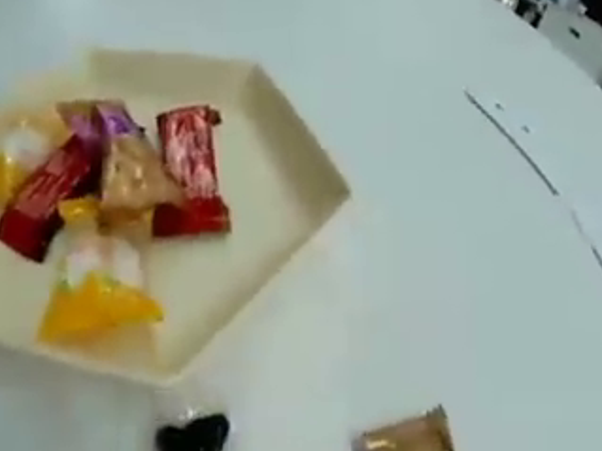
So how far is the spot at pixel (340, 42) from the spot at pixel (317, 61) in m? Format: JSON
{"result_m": 0.057}
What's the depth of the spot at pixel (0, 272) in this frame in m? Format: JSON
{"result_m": 0.148}
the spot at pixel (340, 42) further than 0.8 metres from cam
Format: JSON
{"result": false}
